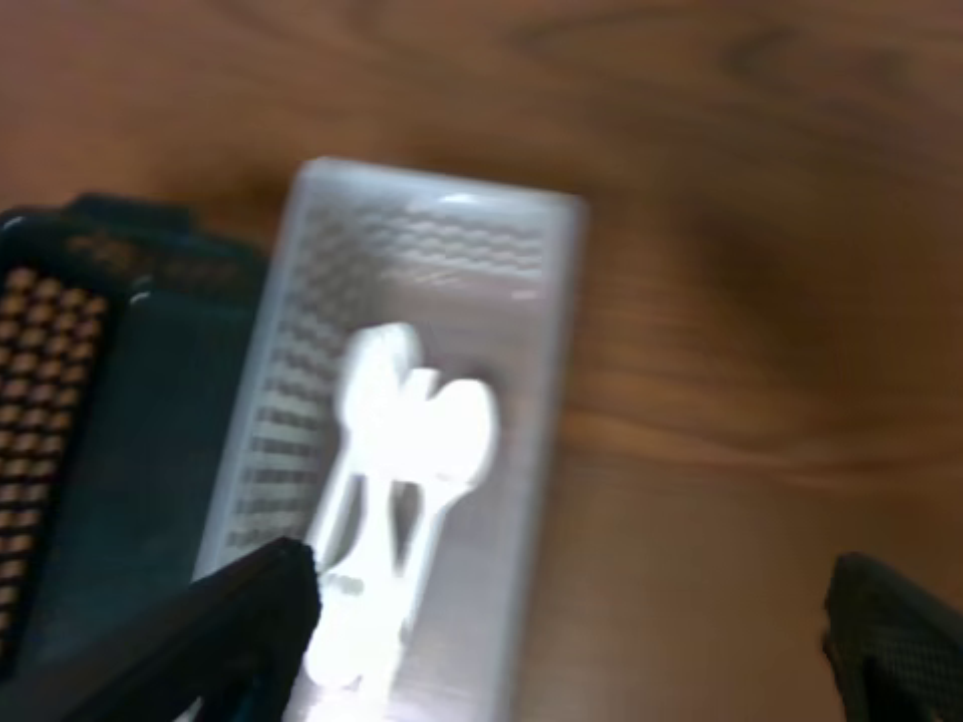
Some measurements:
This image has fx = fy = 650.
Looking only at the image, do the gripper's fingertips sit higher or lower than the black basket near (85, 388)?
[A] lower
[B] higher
A
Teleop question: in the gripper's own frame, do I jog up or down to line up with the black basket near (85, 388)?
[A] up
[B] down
B
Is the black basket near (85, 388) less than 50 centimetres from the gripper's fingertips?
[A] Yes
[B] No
A
